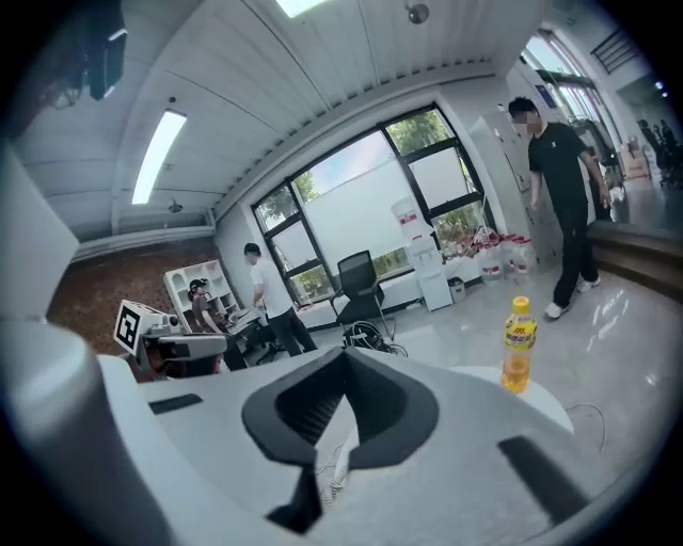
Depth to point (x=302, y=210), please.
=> approximately 250.1 centimeters
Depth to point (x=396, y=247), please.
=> approximately 229.6 centimeters
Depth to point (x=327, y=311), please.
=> approximately 243.7 centimeters
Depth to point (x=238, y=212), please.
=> approximately 253.1 centimeters
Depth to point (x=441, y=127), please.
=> approximately 167.1 centimeters
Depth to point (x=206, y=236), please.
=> approximately 266.3 centimeters
